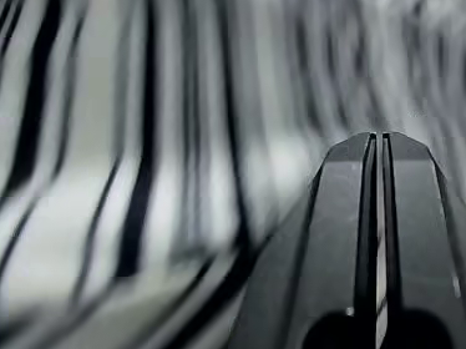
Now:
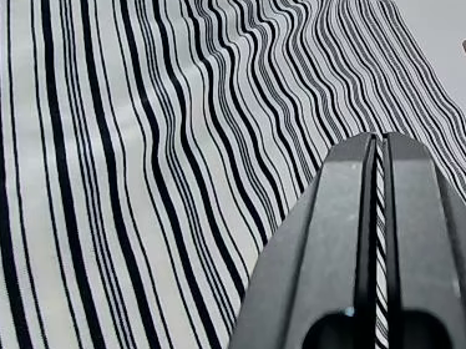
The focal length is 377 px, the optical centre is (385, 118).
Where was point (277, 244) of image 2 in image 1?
on the gripper
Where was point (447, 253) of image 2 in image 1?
on the gripper
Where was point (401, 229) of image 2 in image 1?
on the gripper
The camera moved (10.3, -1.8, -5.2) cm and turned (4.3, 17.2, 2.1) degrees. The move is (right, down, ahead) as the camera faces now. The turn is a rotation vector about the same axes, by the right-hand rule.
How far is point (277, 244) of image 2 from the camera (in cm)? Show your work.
In image 1: it moves with the camera, so can't triangulate
Depth ≈ 6.5 cm
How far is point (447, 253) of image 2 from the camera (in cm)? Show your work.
In image 1: it moves with the camera, so can't triangulate
Depth ≈ 6.3 cm
